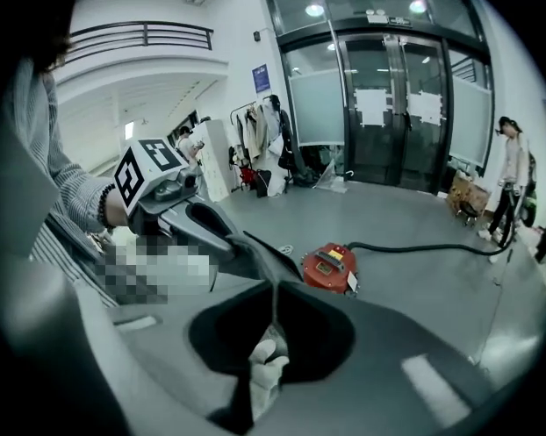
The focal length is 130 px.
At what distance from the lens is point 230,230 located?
188 millimetres

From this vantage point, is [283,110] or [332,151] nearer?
[283,110]

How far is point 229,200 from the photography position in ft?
7.880

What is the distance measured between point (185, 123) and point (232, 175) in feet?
9.890

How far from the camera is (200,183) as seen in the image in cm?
247.1

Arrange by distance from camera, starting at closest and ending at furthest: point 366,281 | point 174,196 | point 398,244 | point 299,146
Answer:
point 174,196 < point 366,281 < point 398,244 < point 299,146

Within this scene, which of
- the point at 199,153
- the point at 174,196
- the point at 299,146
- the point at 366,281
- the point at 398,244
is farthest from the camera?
the point at 199,153

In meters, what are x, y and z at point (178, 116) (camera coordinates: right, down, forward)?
(-3.036, -3.227, 3.072)

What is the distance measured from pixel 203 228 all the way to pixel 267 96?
7.622ft

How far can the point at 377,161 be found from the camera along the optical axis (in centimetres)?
174.1

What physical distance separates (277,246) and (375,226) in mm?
1060

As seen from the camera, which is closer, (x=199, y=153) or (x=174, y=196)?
(x=174, y=196)

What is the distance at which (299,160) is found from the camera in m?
2.012

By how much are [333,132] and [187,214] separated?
2.506 m

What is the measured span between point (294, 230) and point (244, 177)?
66.51 inches

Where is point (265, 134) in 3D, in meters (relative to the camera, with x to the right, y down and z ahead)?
(-0.114, -1.223, 1.749)

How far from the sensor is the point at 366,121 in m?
1.485

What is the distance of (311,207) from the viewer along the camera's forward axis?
1709 millimetres

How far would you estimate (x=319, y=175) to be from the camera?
227.7 centimetres

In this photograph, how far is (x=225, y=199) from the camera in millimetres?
2489

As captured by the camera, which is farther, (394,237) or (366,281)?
(394,237)

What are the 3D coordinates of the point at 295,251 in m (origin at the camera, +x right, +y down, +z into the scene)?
(0.203, 0.305, 1.178)

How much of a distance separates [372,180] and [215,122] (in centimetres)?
328.1
